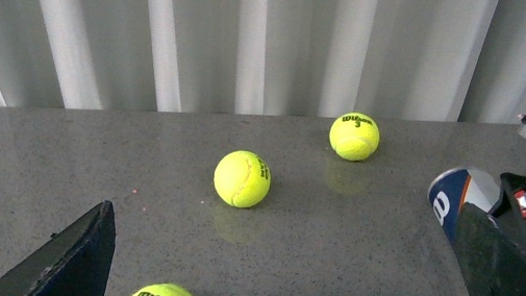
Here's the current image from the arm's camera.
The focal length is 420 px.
Scanning sideways across the image, starting from which edge, right or left, would the can at [459, 186] turn up sooner? -> Right.
Seen from the camera, would moving leftward make the gripper's sideways miss of the can at [459, 186] worse? -> Yes.
